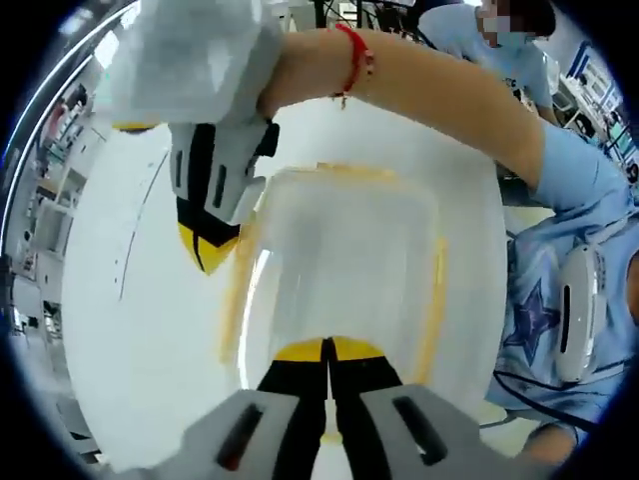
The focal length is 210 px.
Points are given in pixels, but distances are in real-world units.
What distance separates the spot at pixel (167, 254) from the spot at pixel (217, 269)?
0.099 m
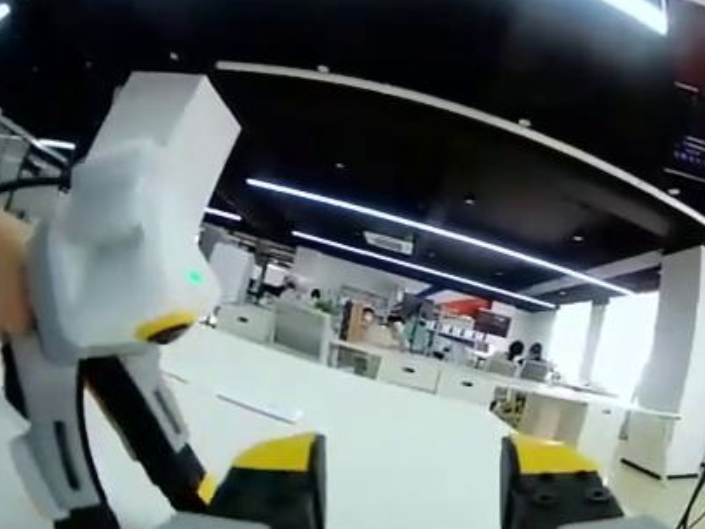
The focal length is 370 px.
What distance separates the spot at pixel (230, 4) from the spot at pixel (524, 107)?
2.485 m
